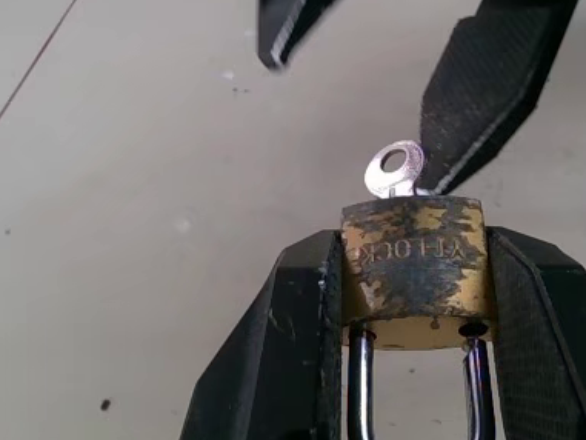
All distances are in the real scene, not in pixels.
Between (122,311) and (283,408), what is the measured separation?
0.16m

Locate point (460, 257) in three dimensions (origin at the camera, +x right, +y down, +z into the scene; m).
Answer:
(0.026, 0.006, 0.091)

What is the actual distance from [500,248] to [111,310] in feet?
0.50

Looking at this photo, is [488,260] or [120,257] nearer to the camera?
[488,260]

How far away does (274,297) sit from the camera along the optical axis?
77mm

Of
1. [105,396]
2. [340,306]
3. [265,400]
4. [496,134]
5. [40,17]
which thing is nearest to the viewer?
[265,400]

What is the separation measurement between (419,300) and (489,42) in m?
0.07

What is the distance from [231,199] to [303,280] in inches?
6.19

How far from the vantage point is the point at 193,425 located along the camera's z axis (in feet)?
0.21

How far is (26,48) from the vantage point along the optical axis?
31.7 centimetres

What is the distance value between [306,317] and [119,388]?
0.13 metres

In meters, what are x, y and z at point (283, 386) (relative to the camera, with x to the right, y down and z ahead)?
(-0.001, 0.017, 0.064)

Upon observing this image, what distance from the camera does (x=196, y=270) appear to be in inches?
8.48

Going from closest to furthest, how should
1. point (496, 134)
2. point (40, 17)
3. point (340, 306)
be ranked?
1. point (340, 306)
2. point (496, 134)
3. point (40, 17)

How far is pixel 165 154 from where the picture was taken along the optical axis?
0.26 meters

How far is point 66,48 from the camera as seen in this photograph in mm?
314

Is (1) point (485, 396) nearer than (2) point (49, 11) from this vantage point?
Yes

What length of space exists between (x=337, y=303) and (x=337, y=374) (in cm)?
1.2

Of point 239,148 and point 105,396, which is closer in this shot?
point 105,396

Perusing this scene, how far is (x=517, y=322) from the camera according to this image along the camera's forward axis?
7.9cm

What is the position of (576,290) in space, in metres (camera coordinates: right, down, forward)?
(0.034, 0.009, 0.070)

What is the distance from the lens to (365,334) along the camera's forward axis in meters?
0.09

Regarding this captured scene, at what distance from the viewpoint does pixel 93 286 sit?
216mm
